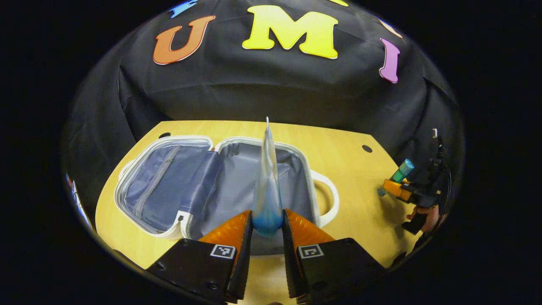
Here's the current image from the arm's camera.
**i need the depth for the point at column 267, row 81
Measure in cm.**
41.9 cm

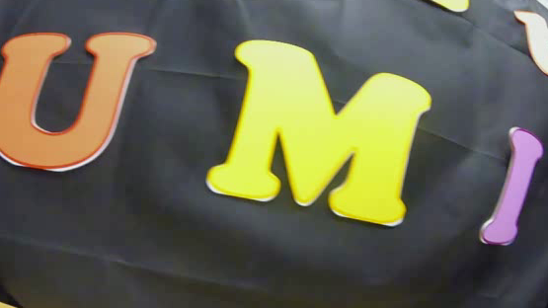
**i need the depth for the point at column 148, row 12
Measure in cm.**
48.4 cm

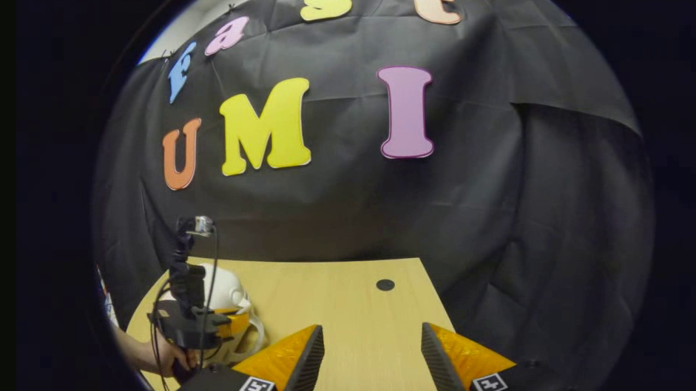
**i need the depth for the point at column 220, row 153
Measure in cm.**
75.7 cm

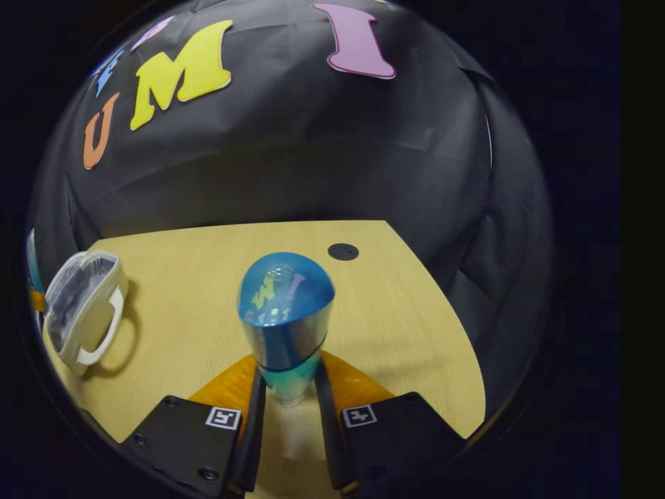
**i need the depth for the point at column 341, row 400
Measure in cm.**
8.1 cm

